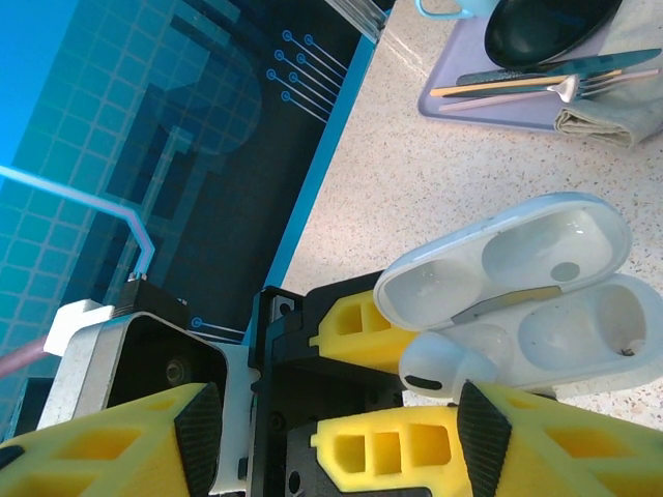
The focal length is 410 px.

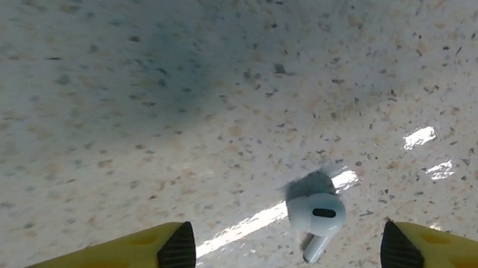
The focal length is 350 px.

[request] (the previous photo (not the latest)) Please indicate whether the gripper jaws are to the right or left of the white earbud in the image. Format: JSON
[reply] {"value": "left"}
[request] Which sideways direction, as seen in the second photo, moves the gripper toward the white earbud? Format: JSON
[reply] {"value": "right"}
